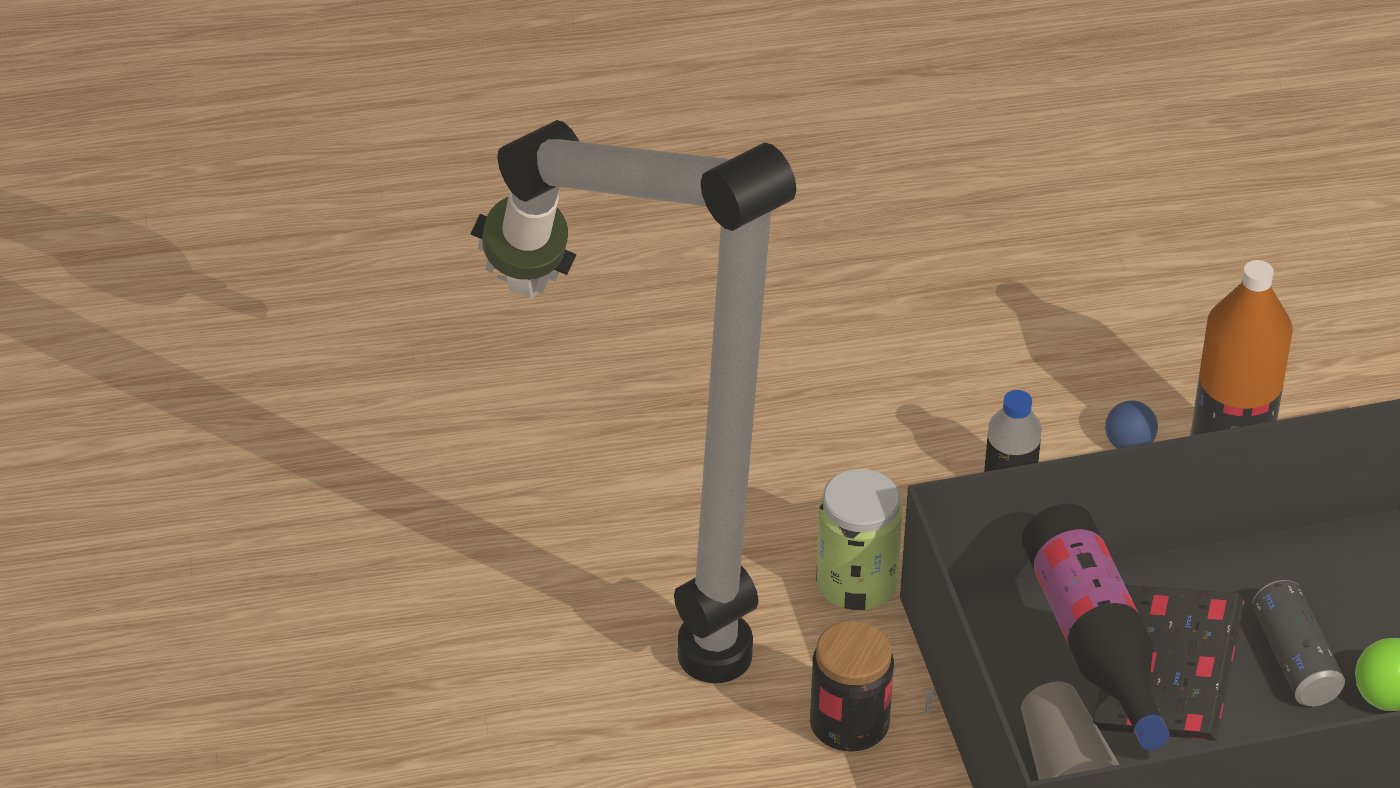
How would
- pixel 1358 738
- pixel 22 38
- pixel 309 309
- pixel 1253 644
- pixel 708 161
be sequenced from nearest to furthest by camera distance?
pixel 708 161 → pixel 1358 738 → pixel 1253 644 → pixel 309 309 → pixel 22 38

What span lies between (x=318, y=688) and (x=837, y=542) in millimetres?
550

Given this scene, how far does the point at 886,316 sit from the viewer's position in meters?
4.15

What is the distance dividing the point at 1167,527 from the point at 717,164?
32.09 inches

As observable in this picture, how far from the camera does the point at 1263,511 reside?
3896 millimetres

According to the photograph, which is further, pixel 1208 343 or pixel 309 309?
pixel 309 309

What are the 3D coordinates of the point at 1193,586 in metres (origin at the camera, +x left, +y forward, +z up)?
(-0.517, 3.867, -0.202)

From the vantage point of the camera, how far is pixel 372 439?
401.0 cm

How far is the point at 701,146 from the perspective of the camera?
435.5cm

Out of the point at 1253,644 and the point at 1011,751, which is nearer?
the point at 1011,751

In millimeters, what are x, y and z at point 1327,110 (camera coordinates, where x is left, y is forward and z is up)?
(-750, 4412, 339)

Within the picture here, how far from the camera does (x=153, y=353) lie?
161.44 inches

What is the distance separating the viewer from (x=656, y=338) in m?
4.12

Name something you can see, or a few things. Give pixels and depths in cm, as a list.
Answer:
- cup (1063, 732): 362.6 cm
- jar (859, 539): 375.8 cm

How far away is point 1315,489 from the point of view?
12.767 ft

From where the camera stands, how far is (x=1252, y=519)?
3901 mm

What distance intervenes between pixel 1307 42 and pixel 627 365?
1.00 metres

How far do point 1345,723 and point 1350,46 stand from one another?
1.24m
